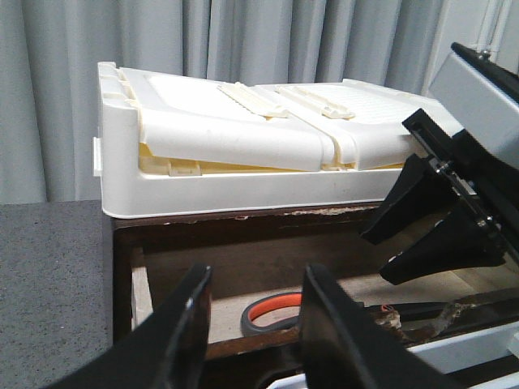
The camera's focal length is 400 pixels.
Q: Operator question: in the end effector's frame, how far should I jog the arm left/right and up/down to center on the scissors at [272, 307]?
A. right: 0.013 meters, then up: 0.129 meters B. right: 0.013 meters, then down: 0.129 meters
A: B
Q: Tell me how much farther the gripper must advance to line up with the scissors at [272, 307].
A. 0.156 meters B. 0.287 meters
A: A
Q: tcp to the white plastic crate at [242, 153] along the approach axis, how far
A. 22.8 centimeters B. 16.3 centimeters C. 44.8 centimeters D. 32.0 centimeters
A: B
